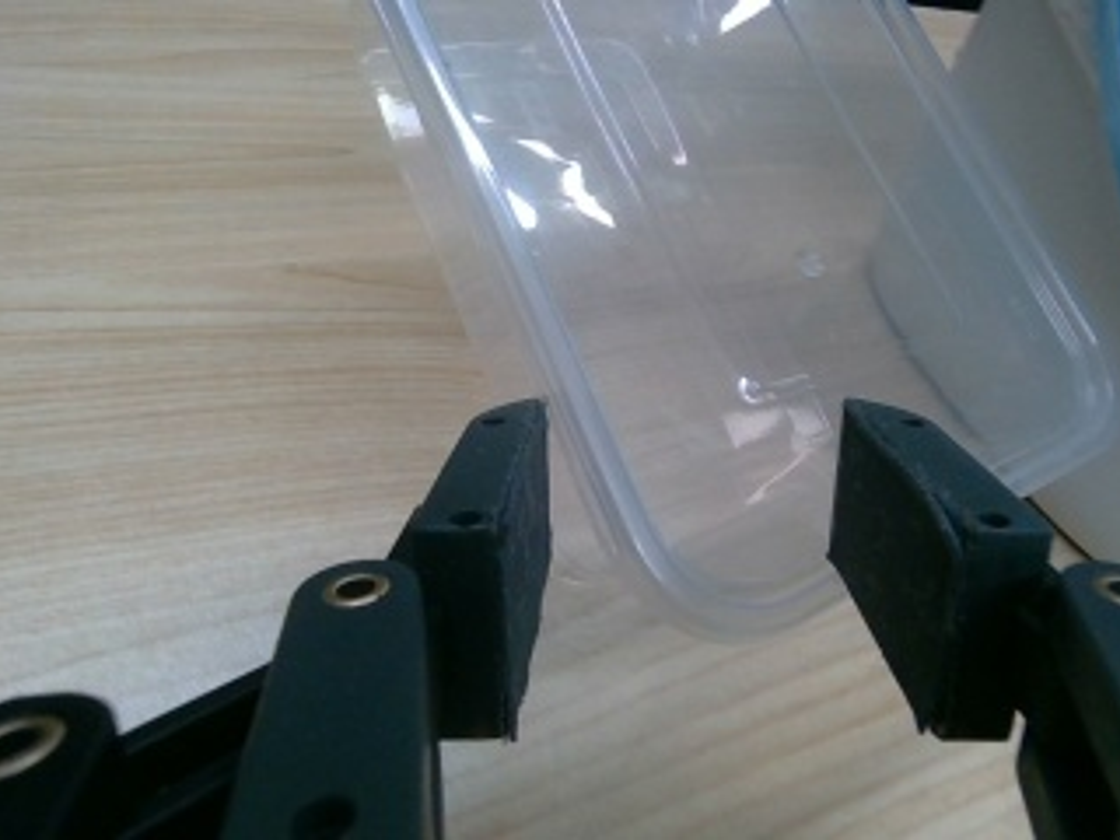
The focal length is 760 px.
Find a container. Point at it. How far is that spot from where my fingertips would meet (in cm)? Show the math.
Where the fingertips would meet: at (685, 471), depth: about 11.4 cm
Container: at (740, 253), depth: about 24.2 cm
Ahead = object depth - fingertip depth = 24.2 - 11.4 = 12.8 cm
Right of the fingertips: about 2.9 cm
Down from the fingertips: about -6.1 cm
Total distance = sqrt(ahead^2 + right^2 + down^2) = sqrt(12.8^2 + 2.9^2 + (-6.1)^2) = 14.5 cm
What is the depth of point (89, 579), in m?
0.14
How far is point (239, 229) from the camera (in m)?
0.20
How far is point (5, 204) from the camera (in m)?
0.19
